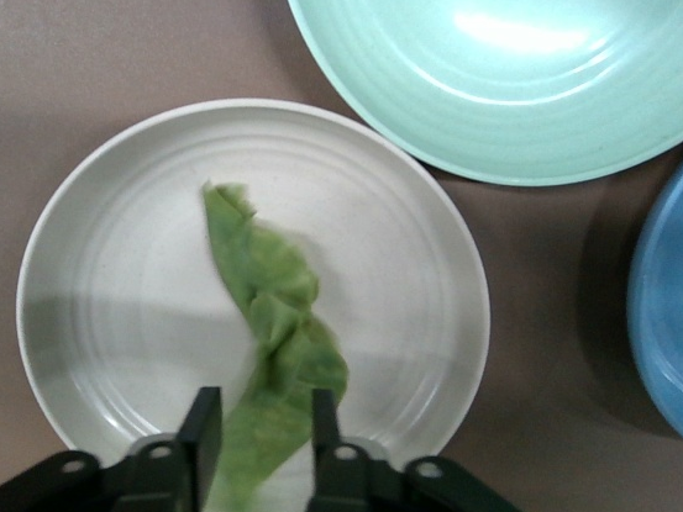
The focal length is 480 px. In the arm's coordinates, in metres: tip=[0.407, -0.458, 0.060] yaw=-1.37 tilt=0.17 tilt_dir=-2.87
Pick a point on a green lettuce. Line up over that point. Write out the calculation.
Green lettuce: pixel (273, 318)
Where the gripper would land: (270, 358)
Offset right in the image ≈ 0.002 m
Offset up in the image ≈ 0.019 m
Image right, in the arm's axes = (cos(yaw), sin(yaw)) = (cos(-1.37), sin(-1.37)) = (0.199, -0.980)
Image up, in the arm's axes = (-sin(yaw), cos(yaw)) = (0.980, 0.199)
Move = offset right × image right + offset up × image up = 0.002 × (0.199, -0.980) + 0.019 × (0.980, 0.199) = (0.019, 0.002) m
Target = tip + move = (0.407, -0.458) + (0.019, 0.002) = (0.426, -0.456) m
Length of the move = √(0.019² + 0.002²) = 0.019 m
Lined up already (within 0.02 m)? 0.019 < 0.02, so yes
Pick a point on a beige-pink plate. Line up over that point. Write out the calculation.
Beige-pink plate: pixel (105, 318)
Where the gripper would land: (270, 358)
Offset right in the image ≈ -0.074 m
Offset up in the image ≈ 0.018 m
Image right, in the arm's axes = (cos(yaw), sin(yaw)) = (cos(-1.37), sin(-1.37)) = (0.199, -0.980)
Image up, in the arm's axes = (-sin(yaw), cos(yaw)) = (0.980, 0.199)
Move = offset right × image right + offset up × image up = -0.074 × (0.199, -0.980) + 0.018 × (0.980, 0.199) = (0.003, 0.076) m
Target = tip + move = (0.407, -0.458) + (0.003, 0.076) = (0.410, -0.382) m
Length of the move = √(0.003² + 0.076²) = 0.076 m
Lined up already (within 0.02 m)? 0.076 ≥ 0.02, so no
